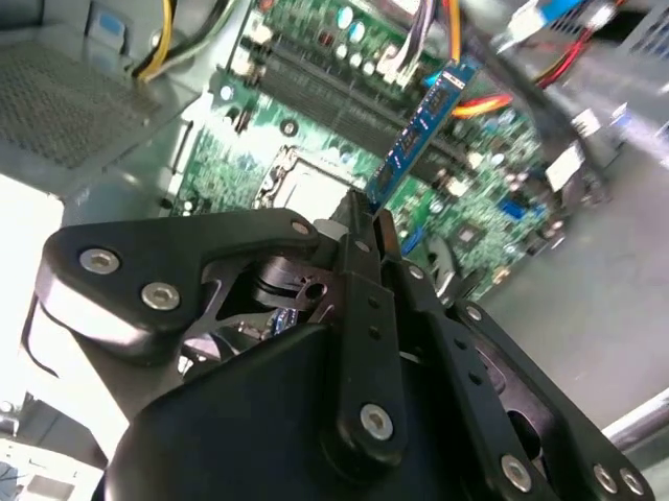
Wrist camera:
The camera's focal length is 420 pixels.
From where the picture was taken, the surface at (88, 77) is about 21.2 centimeters away.
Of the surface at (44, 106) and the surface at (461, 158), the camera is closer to the surface at (44, 106).
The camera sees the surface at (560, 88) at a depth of 19.3 centimeters.
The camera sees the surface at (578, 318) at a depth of 24.7 centimeters.
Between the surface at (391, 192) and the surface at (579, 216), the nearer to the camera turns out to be the surface at (391, 192).
